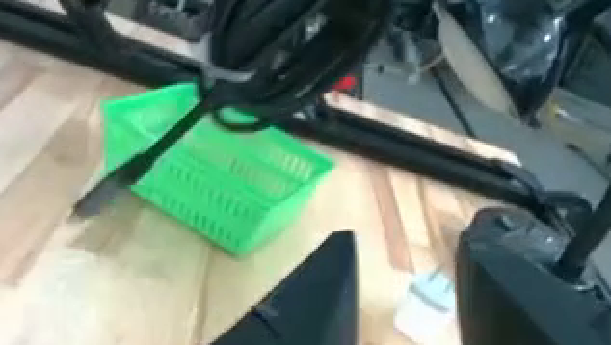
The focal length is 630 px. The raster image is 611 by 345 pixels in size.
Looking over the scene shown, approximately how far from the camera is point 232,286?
0.42 metres

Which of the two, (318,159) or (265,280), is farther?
(318,159)

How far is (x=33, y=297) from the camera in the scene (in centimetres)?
35.5

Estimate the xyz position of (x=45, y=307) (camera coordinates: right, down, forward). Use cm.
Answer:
(-13.9, 7.3, 35.2)

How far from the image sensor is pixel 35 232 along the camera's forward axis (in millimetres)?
401

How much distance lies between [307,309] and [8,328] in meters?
0.30

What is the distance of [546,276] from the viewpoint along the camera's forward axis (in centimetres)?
8.2

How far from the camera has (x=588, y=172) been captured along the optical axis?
3551mm

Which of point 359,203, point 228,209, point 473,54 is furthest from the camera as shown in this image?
point 359,203

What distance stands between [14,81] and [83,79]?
0.07 metres

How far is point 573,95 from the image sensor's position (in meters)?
4.49

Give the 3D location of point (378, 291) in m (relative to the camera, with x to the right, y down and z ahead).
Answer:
(0.056, 0.089, 0.469)

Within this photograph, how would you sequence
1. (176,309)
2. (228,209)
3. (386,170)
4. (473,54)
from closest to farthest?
(176,309) < (228,209) < (473,54) < (386,170)

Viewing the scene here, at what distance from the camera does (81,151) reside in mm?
503

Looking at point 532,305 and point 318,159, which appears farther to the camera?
point 318,159

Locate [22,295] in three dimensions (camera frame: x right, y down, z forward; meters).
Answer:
(-0.152, 0.066, 0.353)

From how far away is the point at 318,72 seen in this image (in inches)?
9.14

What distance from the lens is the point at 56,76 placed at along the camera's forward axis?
601 millimetres

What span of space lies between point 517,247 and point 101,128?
0.38 metres

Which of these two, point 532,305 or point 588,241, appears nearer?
point 532,305

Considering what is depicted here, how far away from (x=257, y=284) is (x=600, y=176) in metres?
3.60

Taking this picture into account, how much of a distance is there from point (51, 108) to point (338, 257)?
0.51m

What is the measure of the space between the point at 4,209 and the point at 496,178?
20.53 inches
